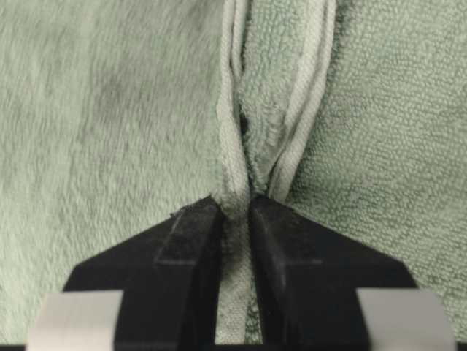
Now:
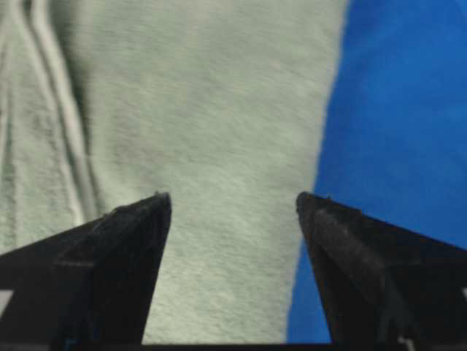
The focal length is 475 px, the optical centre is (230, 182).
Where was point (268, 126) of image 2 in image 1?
out of view
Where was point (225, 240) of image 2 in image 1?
out of view
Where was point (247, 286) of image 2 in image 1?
out of view
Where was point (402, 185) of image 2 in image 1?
out of view
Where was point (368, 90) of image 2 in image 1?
out of view
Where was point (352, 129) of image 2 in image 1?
out of view
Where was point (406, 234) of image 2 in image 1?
on the gripper
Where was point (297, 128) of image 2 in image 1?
out of view
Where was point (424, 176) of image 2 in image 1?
out of view
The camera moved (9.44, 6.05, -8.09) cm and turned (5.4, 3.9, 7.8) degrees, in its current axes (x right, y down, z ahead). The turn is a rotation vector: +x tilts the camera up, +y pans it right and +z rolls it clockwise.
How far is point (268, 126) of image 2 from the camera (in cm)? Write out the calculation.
In image 1: out of view, so can't triangulate
Estimated depth ≈ 26.0 cm
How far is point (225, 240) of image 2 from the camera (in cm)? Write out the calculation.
In image 1: out of view, so can't triangulate
Estimated depth ≈ 26.0 cm
